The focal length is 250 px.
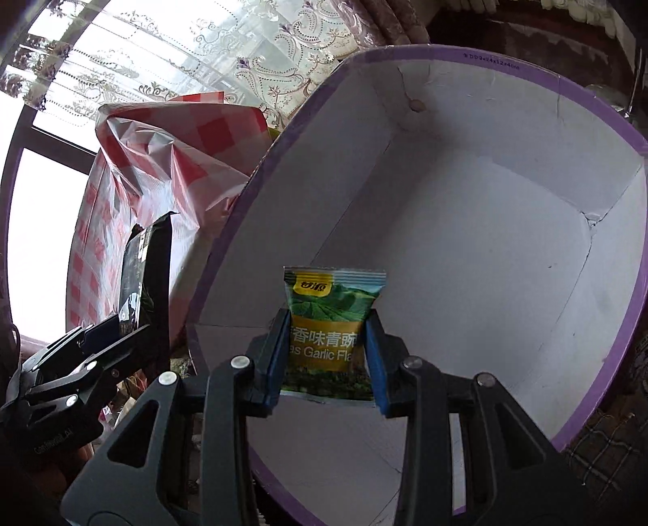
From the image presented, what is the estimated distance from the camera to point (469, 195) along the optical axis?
7.81 inches

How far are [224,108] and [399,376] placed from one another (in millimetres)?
435

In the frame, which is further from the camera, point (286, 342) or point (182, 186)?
point (182, 186)

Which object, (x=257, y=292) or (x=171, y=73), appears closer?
(x=257, y=292)

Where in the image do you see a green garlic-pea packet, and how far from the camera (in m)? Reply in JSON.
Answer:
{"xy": [332, 323], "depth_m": 0.110}

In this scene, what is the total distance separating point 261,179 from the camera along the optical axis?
7.57 inches

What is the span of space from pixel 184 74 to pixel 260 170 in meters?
0.67

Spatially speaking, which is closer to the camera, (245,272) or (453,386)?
(453,386)

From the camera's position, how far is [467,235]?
193mm

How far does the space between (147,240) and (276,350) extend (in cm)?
10.7

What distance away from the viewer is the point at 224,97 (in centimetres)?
67.3

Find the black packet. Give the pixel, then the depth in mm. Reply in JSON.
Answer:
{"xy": [149, 266], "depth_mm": 118}

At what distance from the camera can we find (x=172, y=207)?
214 millimetres

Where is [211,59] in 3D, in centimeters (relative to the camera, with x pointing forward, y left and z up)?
(58.1, 39.3, 64.8)

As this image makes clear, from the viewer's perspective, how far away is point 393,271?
0.22 metres

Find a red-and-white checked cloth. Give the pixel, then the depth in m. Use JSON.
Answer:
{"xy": [134, 170], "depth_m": 0.275}

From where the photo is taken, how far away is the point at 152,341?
4.14 inches

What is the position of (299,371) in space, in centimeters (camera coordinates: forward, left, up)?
(10.8, 1.4, -5.7)

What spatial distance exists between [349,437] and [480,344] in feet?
0.48

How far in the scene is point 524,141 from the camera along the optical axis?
0.14 metres
